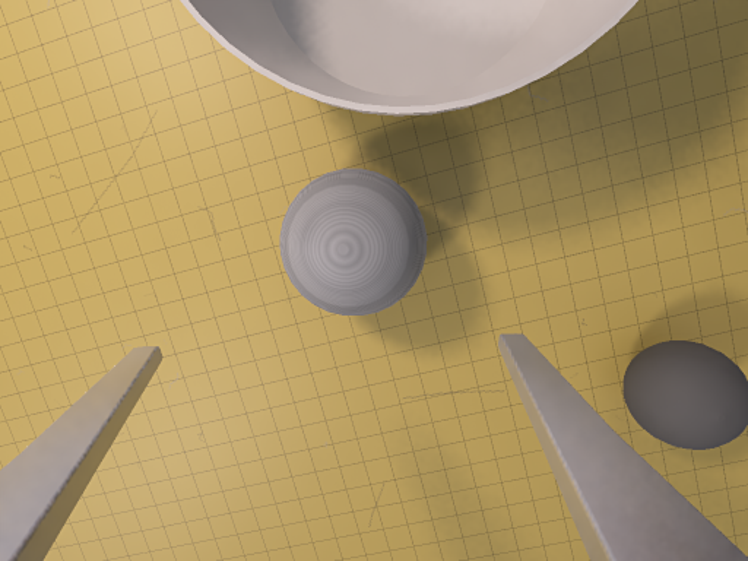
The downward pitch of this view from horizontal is 80°.
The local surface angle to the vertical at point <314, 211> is 54°.
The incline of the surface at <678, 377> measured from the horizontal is 51°.
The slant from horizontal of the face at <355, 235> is 11°.
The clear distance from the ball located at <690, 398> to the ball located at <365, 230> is 3.8 inches.
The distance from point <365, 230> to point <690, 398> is 5.2 inches.
